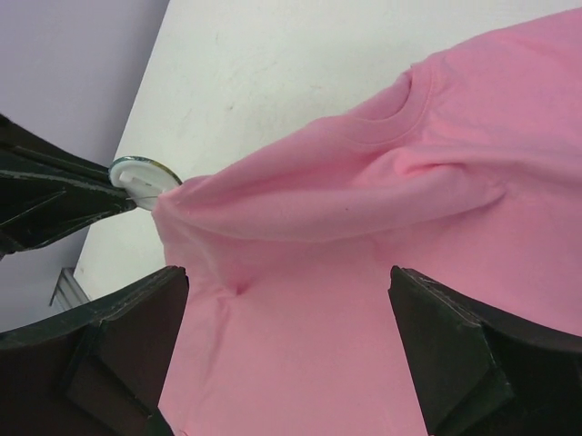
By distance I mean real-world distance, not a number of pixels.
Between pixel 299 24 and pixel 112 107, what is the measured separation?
438 mm

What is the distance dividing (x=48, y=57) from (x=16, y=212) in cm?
53.3

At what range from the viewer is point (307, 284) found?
372 millimetres

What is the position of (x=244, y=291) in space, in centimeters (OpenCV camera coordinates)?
(-5.3, 8.8, 42.4)

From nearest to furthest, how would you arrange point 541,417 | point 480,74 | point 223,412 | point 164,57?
point 541,417, point 480,74, point 223,412, point 164,57

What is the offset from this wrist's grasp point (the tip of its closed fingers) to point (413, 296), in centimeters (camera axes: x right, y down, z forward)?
(4.7, 1.0, -2.3)

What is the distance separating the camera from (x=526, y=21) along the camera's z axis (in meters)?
0.287

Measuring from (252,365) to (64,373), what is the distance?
35.2 centimetres

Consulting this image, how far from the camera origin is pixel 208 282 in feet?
1.490

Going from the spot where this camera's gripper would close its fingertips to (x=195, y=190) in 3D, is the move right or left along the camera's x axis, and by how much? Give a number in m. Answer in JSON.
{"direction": "left", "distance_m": 0.049}

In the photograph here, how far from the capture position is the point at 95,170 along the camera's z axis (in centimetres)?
20.3

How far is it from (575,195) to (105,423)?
0.298 meters

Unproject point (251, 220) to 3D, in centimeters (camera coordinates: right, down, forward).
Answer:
(-2.4, 0.2, 22.9)

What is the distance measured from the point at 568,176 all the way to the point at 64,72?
0.731 metres

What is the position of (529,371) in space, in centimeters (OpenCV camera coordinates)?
(4.5, 2.9, 6.6)

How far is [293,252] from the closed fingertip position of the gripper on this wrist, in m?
0.234

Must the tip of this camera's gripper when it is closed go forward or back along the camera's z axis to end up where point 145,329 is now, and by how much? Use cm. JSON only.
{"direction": "back", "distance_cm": 3.8}

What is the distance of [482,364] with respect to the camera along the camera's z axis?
82 millimetres

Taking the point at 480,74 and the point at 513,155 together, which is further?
the point at 480,74

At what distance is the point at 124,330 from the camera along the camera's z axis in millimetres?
97

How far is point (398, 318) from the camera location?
0.481ft

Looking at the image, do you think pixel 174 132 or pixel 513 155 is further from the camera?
pixel 174 132

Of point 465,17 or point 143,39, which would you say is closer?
point 465,17

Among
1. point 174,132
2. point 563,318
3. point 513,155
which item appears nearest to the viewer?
point 563,318

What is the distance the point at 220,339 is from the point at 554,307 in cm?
33.9

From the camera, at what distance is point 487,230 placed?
272mm

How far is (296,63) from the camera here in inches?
17.22
